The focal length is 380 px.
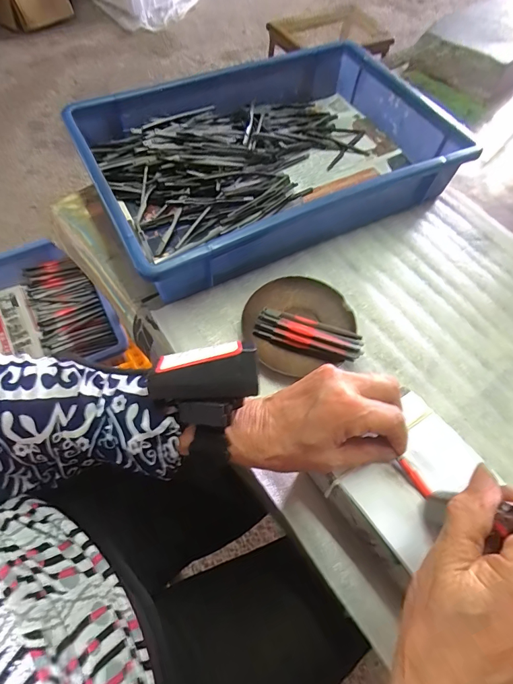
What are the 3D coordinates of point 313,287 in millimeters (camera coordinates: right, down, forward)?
(62, -60, 413)

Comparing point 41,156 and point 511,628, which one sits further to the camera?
point 41,156

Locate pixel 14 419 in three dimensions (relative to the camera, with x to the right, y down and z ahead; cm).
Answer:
(-15.8, 5.0, 24.7)

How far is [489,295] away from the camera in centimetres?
42.9

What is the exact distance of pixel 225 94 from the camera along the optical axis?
0.51m

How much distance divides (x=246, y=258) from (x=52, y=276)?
50.1cm

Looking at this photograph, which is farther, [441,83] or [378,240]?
[441,83]

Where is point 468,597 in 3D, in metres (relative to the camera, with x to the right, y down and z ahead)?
(0.098, 0.118, 0.175)

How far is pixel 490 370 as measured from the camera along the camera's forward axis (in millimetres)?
388

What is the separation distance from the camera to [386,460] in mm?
278

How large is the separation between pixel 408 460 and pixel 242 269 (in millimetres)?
259

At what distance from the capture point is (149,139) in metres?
0.47

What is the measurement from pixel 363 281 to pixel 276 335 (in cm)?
13.3

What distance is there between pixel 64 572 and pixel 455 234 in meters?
0.53

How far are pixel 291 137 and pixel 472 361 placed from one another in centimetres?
37.5

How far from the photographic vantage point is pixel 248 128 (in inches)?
20.01

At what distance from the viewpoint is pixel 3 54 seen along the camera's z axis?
1.71 m

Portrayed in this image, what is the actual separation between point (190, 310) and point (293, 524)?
0.23 m

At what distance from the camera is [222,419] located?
23.8cm

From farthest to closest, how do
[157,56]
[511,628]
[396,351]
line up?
[157,56] > [396,351] > [511,628]

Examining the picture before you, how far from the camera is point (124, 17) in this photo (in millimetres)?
1704

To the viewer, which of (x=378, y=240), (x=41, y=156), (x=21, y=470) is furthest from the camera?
(x=41, y=156)
